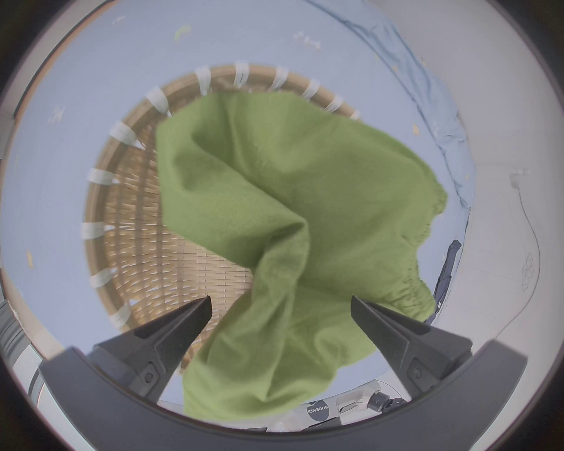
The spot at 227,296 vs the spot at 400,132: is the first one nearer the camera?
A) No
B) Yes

B) Yes

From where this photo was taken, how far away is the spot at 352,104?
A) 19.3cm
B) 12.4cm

A) 19.3cm

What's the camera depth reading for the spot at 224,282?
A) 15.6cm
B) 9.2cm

A) 15.6cm

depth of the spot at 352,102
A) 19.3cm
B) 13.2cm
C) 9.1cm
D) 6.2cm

A) 19.3cm

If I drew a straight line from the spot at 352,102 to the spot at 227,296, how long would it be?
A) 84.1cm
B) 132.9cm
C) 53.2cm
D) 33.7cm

D) 33.7cm

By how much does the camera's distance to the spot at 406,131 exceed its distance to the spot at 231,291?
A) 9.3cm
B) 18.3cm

A) 9.3cm

